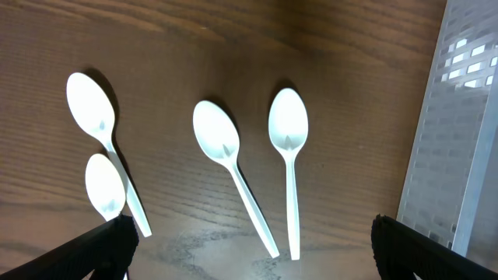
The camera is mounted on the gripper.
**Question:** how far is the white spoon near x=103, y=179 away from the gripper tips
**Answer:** roughly 20.0 cm

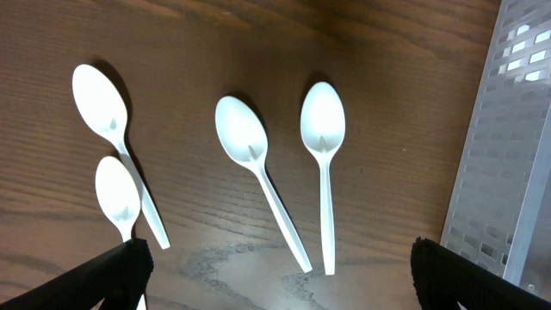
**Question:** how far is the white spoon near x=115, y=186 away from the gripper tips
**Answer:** roughly 19.6 cm

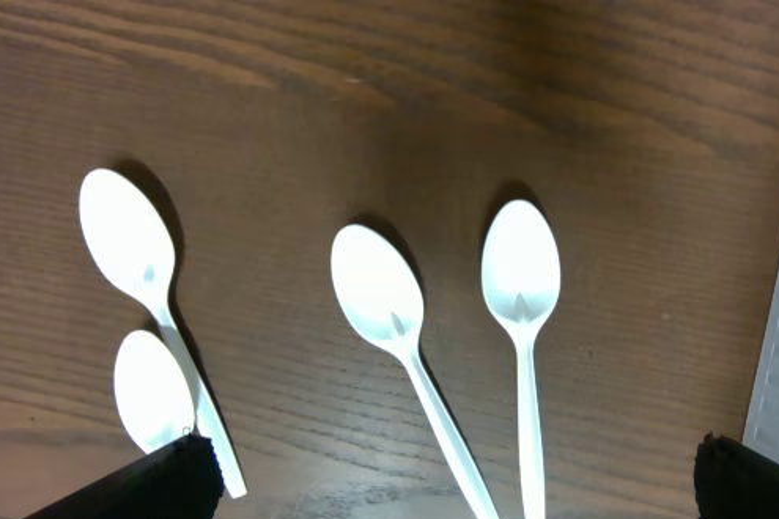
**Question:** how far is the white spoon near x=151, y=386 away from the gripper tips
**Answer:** roughly 20.2 cm

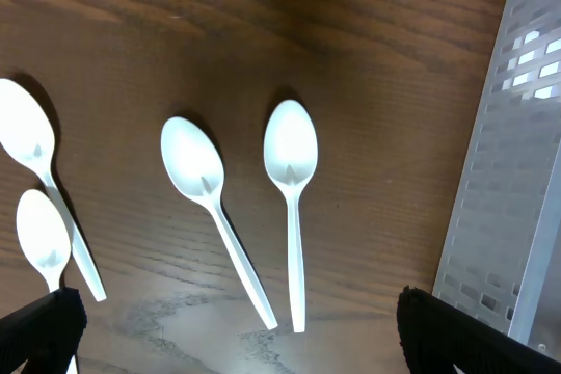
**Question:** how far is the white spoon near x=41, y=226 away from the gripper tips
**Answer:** roughly 19.6 cm

